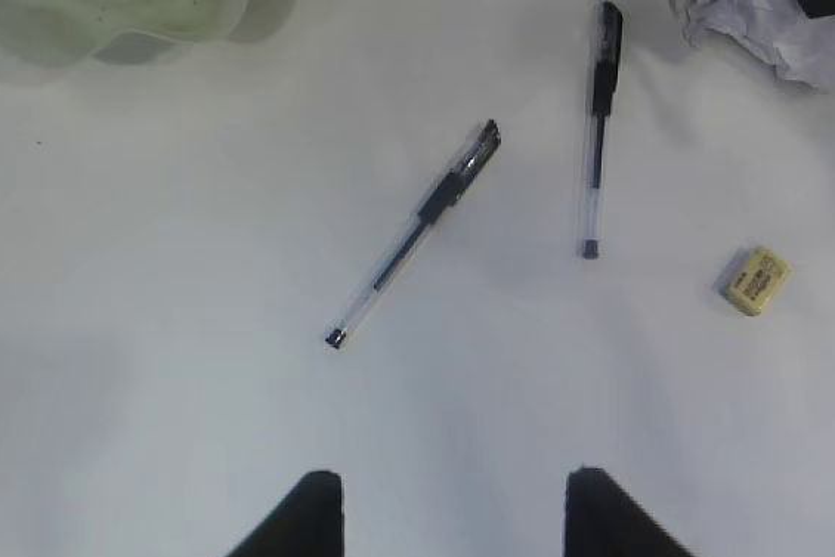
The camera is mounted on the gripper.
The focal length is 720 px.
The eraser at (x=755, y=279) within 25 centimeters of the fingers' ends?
No

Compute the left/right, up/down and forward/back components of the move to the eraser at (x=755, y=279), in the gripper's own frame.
Right by 16.5 centimeters; down by 4.4 centimeters; forward by 27.9 centimeters

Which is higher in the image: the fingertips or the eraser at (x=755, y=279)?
The eraser at (x=755, y=279)

